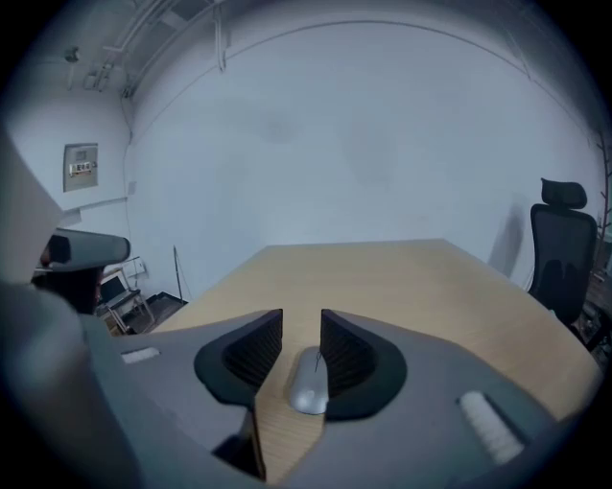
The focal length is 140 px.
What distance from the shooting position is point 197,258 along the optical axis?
1062mm

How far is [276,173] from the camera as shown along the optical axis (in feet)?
2.317

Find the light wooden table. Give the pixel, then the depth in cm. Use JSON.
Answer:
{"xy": [383, 272], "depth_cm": 43.3}

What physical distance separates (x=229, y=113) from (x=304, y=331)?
1.142 meters

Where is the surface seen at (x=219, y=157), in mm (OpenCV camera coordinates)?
(-543, -542, 745)

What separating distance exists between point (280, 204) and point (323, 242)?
30.6cm

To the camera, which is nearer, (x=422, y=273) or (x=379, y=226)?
(x=422, y=273)

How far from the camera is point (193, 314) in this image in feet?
1.060

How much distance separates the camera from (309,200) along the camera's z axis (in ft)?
2.351

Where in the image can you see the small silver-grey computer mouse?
(307, 382)

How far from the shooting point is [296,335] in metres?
0.269

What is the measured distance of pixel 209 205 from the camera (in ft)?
2.843

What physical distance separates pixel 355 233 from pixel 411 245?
27.6 centimetres

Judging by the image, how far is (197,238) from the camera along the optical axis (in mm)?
991

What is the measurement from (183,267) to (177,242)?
0.885ft

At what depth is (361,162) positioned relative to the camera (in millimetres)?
604

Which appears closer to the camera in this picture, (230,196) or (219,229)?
(230,196)

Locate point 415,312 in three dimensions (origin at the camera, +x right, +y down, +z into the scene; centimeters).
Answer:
(24.5, 15.2, 26.5)

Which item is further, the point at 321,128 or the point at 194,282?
the point at 194,282
